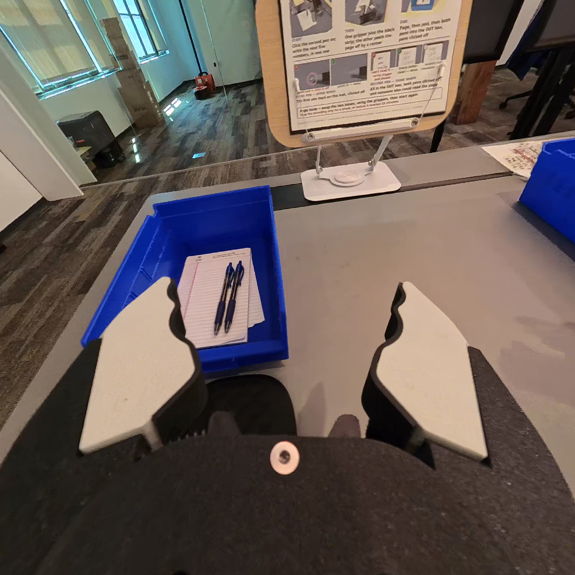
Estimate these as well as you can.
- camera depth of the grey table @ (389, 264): 16.1 inches
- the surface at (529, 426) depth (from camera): 2.4 inches
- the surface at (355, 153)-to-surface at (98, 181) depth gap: 17.6 inches
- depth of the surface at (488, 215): 18.1 inches
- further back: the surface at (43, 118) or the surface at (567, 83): The surface at (43, 118)
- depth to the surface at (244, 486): 1.8 inches
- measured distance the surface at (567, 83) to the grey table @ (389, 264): 102.6 inches
